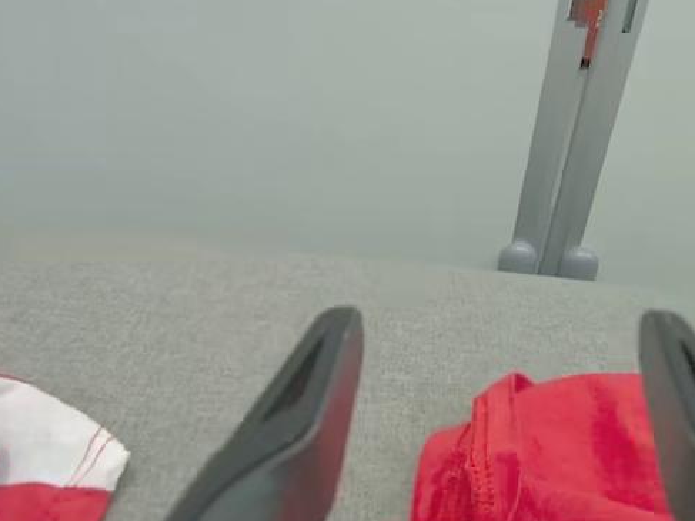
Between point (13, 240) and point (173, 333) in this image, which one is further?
point (13, 240)

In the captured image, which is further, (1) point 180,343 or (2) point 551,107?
(2) point 551,107

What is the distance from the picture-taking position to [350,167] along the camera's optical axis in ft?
2.29

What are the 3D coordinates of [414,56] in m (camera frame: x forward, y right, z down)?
(0.639, 0.062, -0.186)

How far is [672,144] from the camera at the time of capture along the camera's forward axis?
0.66m

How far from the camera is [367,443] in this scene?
0.882 feet

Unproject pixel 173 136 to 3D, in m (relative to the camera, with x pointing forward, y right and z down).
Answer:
(0.695, -0.159, -0.116)

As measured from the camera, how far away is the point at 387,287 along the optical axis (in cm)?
38.2

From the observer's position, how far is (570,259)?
72.1 cm

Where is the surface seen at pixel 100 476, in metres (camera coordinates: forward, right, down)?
(0.243, -0.081, 0.072)

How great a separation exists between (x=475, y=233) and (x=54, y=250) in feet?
1.41

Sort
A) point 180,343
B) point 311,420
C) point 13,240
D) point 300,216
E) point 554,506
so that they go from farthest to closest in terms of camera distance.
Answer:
point 300,216 > point 13,240 > point 180,343 > point 554,506 > point 311,420

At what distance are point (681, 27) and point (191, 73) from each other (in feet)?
1.46

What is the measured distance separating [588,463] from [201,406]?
0.496ft

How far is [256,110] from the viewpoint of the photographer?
677mm

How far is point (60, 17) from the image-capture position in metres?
0.65

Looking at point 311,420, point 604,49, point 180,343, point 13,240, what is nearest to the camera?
point 311,420

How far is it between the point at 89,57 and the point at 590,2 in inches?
17.55

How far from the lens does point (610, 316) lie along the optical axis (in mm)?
370

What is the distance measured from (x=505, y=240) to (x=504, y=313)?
14.70 inches

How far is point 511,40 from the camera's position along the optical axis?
0.62 meters

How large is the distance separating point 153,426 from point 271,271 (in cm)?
13.2

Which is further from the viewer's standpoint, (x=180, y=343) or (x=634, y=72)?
(x=634, y=72)
